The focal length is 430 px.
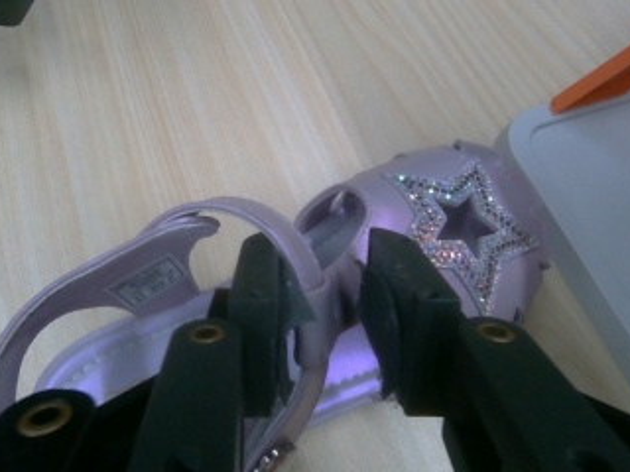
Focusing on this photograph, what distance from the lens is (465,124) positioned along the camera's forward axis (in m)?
0.198

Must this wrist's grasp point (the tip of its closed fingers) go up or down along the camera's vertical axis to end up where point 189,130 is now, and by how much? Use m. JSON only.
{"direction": "up", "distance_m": 0.053}

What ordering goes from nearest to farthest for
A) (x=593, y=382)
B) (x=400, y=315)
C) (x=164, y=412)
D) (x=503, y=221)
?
(x=164, y=412) < (x=400, y=315) < (x=503, y=221) < (x=593, y=382)

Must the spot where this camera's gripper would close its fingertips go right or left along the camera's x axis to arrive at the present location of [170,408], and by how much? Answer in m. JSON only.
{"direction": "left", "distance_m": 0.019}

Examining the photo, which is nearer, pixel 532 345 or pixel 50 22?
pixel 532 345

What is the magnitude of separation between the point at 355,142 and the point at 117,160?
3.92 inches

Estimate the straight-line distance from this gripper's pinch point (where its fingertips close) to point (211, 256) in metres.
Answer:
0.060

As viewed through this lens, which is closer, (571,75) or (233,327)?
(233,327)

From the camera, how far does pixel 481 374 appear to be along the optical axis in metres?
0.063

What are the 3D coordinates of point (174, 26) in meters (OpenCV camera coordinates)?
(-0.067, -0.100, 0.198)

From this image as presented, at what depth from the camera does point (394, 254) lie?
0.091 meters

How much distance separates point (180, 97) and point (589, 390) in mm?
197

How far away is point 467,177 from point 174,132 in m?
0.117

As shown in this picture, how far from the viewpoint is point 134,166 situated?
0.168 m

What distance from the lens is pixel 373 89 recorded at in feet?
0.651

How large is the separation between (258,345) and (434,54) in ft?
0.617

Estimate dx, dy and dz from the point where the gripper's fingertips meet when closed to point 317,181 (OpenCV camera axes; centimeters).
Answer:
(0.0, -3.1, 6.3)

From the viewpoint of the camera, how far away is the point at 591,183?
186 mm

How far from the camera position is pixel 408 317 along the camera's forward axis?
0.078m

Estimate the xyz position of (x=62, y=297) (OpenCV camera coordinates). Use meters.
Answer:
(-0.065, 0.016, 0.104)

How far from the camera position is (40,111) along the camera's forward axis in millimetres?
171

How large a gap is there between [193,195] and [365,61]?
10.5 cm

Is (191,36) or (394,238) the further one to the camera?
(191,36)

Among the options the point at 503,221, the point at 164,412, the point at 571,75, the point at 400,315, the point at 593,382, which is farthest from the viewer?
the point at 571,75

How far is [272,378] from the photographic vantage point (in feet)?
0.244

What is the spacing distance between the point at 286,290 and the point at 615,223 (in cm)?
15.8

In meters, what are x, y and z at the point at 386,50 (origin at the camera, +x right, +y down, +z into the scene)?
(0.034, -0.090, 0.209)
